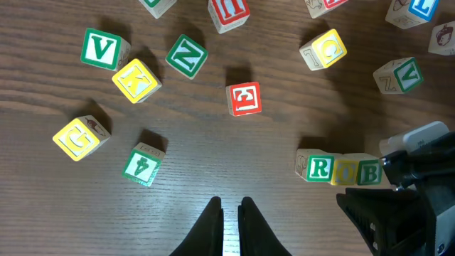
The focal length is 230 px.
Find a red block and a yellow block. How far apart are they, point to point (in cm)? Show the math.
Red block: at (244, 99), depth ≈ 22.7 cm
Yellow block: at (77, 137), depth ≈ 20.9 cm
Gap in the image plane ≈ 15.8 cm
Depth gap = 22.7 - 20.9 = 1.8 cm
Straight-line distance = sqrt(gap in the image plane^2 + depth gap^2) = sqrt(15.8^2 + 1.8^2) = 15.9 cm
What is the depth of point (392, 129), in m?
0.290
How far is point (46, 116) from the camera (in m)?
0.231
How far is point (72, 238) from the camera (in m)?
0.252
